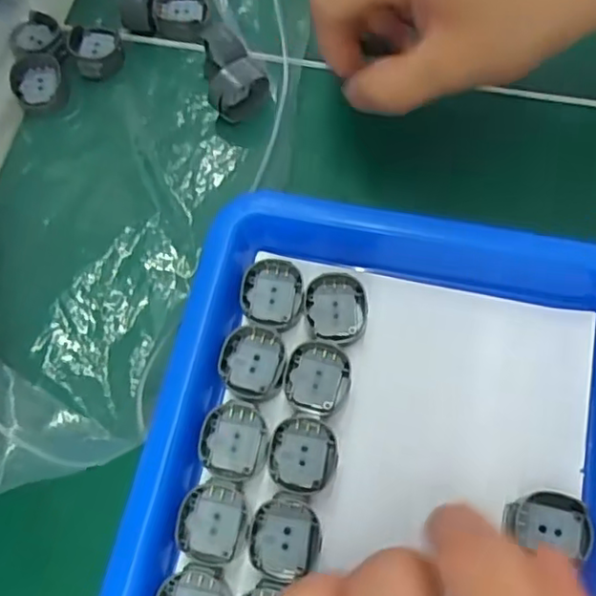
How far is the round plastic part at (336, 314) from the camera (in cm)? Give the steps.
Edges: (337, 273), (338, 344)
Actual span ≈ 2.9 cm
Span in the image = √((338 − 337)² + (344 − 273)²) = 71 px
Focal length ≈ 640 px
Distance from the camera = focal length × actual span / span in the image = 640 × 2.9 / 71 = 26.1 cm
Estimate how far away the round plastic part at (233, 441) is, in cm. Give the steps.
Edges: (234, 400), (234, 481)
Actual span ≈ 3.0 cm
Span in the image = 481 − 400 = 81 px
Distance from the camera = focal length × actual span / span in the image = 640 × 3.0 / 81 = 23.7 cm
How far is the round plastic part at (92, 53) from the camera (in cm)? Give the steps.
Edges: (67, 50), (123, 50)
Actual span ≈ 2.9 cm
Span in the image = 123 − 67 = 56 px
Distance from the camera = focal length × actual span / span in the image = 640 × 2.9 / 56 = 33.1 cm
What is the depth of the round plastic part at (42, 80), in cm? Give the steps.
Edges: (38, 53), (38, 114)
Actual span ≈ 3.1 cm
Span in the image = 114 − 53 = 61 px
Distance from the camera = focal length × actual span / span in the image = 640 × 3.1 / 61 = 32.5 cm
